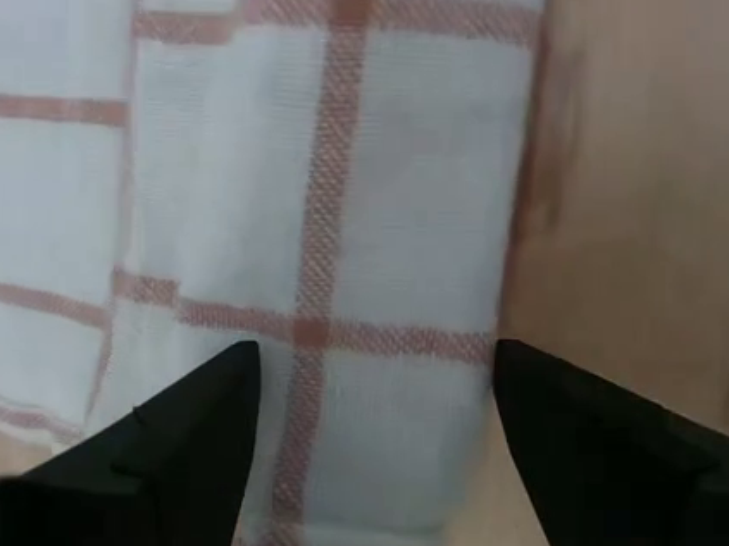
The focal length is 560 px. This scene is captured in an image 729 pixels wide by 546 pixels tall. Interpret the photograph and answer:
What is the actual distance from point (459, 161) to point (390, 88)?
1.8 cm

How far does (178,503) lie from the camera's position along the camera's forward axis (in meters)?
0.063

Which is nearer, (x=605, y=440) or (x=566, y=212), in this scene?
(x=605, y=440)

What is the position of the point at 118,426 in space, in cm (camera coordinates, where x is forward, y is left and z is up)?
(6.8, 3.1, -1.9)

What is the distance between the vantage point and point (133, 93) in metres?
0.118

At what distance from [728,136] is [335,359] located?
8.0 centimetres

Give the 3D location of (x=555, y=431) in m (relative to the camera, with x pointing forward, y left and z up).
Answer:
(0.085, -0.028, -0.024)

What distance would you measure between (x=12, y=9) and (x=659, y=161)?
0.144 m

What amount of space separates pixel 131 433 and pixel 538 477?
0.063 m

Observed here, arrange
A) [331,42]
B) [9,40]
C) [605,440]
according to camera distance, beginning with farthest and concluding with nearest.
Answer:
[9,40] → [331,42] → [605,440]

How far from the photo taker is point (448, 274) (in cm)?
10.5

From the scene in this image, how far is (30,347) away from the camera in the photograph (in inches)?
5.47

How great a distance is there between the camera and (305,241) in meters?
0.105

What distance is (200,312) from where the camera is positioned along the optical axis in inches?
4.39

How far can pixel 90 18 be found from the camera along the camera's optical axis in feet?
0.393

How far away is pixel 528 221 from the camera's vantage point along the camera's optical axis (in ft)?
0.369

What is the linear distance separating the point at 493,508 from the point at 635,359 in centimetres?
4.2

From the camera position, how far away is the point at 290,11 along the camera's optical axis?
9.8cm

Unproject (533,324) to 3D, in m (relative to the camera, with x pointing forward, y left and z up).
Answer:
(0.114, -0.034, -0.010)

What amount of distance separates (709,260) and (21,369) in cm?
15.9

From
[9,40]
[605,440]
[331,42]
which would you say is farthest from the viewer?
[9,40]

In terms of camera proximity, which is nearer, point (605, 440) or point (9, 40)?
point (605, 440)
